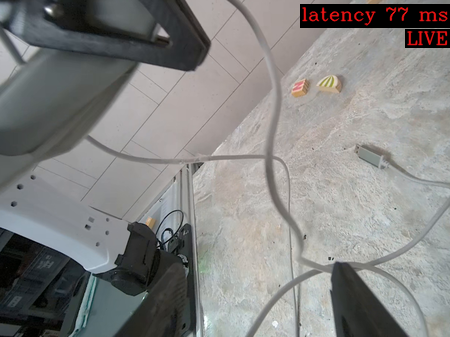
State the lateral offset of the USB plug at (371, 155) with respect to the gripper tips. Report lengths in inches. right 6.0
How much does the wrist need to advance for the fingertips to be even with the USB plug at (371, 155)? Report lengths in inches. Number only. 8.6
